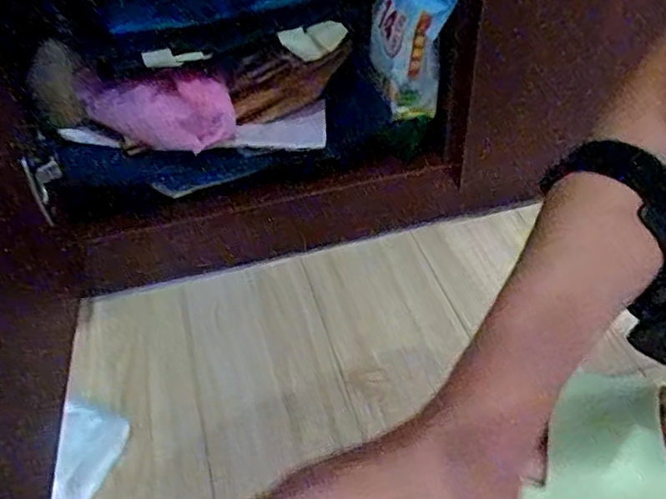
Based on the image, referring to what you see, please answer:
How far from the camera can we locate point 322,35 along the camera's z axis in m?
0.574

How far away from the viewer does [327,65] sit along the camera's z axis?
60.2cm

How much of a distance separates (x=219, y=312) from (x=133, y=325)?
0.085 metres

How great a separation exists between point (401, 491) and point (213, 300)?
448 millimetres

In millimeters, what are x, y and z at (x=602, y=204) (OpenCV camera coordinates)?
(122, -20, 287)

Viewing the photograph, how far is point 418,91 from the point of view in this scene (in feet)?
1.949

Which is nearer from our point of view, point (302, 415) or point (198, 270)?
point (302, 415)

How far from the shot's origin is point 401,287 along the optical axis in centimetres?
66.7

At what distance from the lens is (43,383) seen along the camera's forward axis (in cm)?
64.0

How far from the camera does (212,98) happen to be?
57.5 centimetres

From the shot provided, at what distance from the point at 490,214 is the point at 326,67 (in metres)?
0.244

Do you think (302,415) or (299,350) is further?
(299,350)

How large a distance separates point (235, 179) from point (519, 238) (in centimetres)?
31.0

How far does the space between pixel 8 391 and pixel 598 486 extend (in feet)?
1.778

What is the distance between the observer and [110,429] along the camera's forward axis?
490 millimetres

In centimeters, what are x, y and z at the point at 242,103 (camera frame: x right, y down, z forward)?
(-8.8, -14.2, 61.7)

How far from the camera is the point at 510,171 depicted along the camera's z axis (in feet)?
2.165

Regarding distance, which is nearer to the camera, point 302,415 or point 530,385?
point 530,385

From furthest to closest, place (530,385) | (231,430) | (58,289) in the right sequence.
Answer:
(58,289) > (231,430) > (530,385)

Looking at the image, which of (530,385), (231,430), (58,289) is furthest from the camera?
(58,289)

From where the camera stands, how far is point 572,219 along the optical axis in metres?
0.292

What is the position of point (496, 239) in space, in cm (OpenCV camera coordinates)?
(17.7, -1.0, 68.4)

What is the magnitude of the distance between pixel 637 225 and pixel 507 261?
1.317 ft
